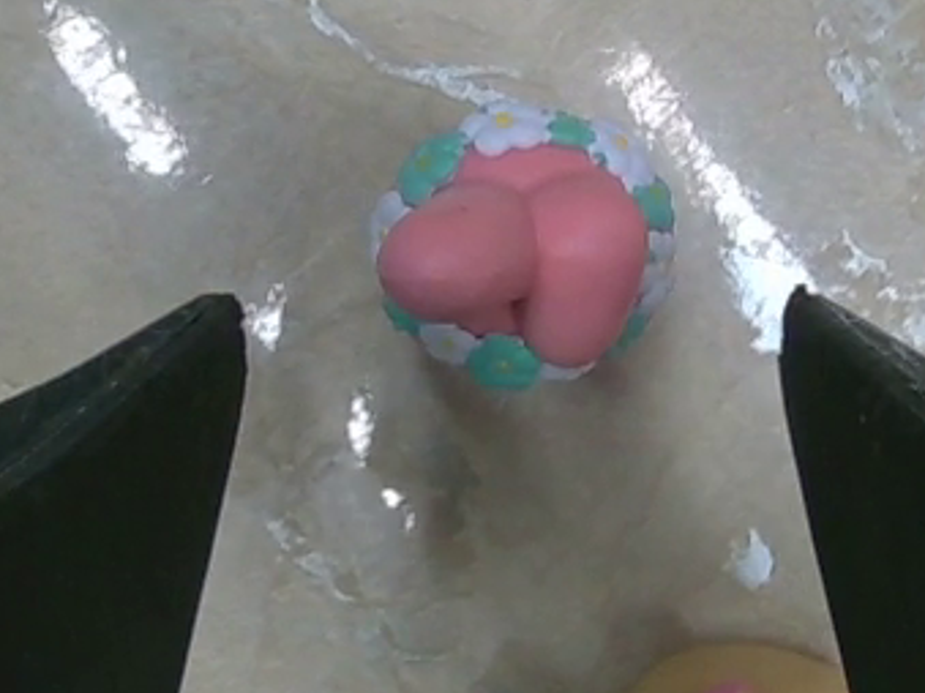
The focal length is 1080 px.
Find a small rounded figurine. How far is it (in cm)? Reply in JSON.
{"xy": [525, 227], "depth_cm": 13.3}
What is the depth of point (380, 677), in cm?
19.8
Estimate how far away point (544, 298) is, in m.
0.135
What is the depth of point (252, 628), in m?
0.197
